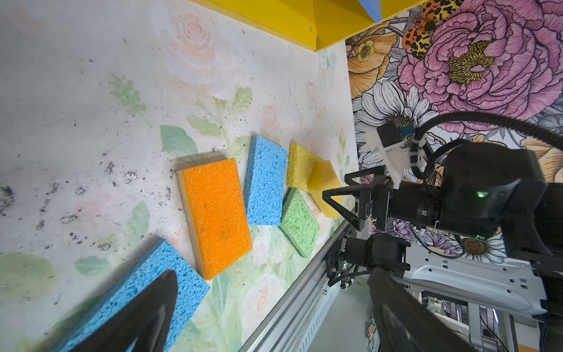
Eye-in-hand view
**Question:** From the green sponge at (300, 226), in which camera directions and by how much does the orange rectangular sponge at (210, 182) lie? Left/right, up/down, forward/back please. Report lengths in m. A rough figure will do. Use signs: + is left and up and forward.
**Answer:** [+0.12, +0.08, -0.14]

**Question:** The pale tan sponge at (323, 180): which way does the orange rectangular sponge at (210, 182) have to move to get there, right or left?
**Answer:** right

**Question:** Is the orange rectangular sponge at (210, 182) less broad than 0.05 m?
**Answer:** no

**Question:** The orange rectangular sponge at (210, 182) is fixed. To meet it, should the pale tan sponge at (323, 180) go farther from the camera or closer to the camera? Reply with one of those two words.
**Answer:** closer

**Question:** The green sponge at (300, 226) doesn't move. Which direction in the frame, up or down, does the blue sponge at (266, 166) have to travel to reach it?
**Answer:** down

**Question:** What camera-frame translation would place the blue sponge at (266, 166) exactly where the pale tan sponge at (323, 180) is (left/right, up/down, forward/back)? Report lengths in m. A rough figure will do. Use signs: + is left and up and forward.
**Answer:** [-0.11, -0.02, +0.09]

